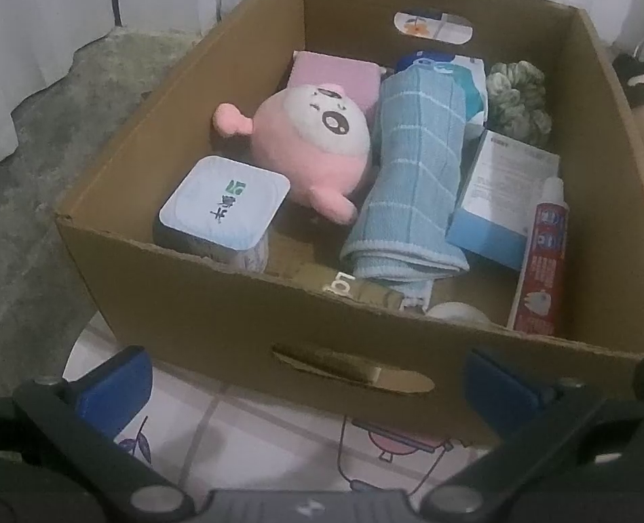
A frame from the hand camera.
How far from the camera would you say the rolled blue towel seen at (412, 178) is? 32.0 centimetres
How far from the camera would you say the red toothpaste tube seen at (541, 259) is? 30.2 centimetres
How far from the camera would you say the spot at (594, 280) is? 26.8 centimetres
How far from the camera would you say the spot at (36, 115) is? 107.2 centimetres
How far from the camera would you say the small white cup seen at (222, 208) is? 28.9 centimetres
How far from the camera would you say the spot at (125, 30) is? 134.2 centimetres
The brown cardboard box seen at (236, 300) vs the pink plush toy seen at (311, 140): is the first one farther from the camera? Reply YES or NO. NO
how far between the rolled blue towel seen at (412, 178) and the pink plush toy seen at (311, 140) 7.0 centimetres
